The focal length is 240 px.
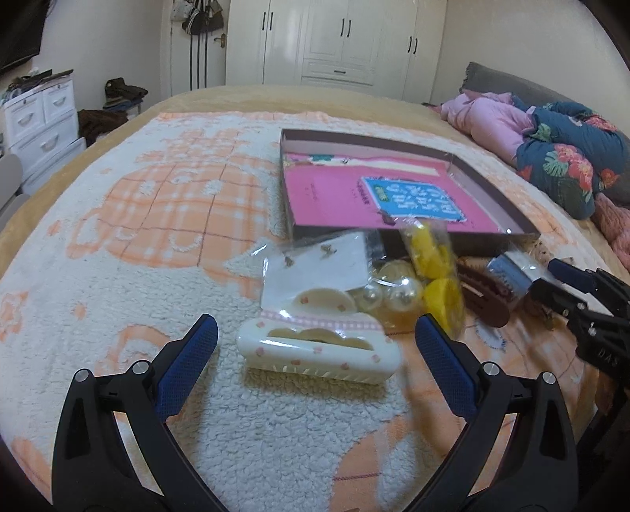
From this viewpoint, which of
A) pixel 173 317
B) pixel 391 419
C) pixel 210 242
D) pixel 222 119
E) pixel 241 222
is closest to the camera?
pixel 391 419

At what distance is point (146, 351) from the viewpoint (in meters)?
0.103

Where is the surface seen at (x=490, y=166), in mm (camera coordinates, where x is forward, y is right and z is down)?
(491, 465, -223)

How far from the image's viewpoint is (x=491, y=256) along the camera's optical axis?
200mm

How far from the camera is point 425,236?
13.3 cm

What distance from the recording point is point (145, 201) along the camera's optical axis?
0.210 metres

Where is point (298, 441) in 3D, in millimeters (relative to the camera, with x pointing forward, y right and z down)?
(87, -8, 88)

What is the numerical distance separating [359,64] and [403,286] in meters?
2.803

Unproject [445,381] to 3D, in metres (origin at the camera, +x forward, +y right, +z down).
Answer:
(0.073, 0.050, 0.050)

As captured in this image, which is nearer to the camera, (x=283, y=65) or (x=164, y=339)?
(x=164, y=339)

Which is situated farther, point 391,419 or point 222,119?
point 222,119

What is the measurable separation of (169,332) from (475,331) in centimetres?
20.2

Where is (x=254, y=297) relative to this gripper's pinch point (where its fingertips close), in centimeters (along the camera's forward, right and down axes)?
(1.9, -3.8, -0.5)

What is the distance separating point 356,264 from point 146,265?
0.496 feet

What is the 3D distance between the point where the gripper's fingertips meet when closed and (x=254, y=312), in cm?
3.7

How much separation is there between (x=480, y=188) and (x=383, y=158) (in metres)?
0.166

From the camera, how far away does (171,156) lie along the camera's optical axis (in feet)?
0.967

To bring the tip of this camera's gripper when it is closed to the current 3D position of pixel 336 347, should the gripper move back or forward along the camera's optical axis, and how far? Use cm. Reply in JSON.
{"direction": "back", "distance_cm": 3.0}

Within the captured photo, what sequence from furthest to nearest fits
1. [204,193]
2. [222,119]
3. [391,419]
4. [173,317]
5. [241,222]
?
1. [222,119]
2. [204,193]
3. [241,222]
4. [173,317]
5. [391,419]

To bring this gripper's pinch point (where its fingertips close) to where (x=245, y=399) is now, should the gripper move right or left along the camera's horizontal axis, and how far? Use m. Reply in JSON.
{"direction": "left", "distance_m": 0.033}

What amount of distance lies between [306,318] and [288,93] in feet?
3.719

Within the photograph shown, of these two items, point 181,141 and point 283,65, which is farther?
point 283,65

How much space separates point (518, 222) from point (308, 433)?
33.9 cm

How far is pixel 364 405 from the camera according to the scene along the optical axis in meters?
0.103

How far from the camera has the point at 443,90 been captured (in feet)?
6.775

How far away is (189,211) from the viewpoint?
0.672 ft

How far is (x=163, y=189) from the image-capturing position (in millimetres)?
228
